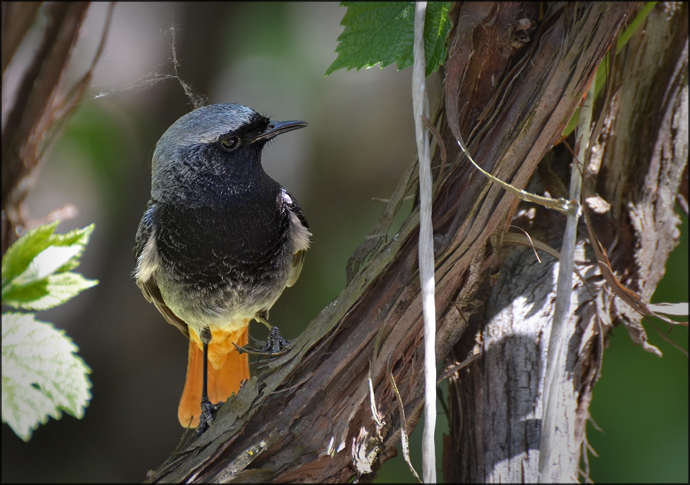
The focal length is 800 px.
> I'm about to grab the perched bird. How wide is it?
Approximately 0.062 m.
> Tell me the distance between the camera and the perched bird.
About 0.285 m.
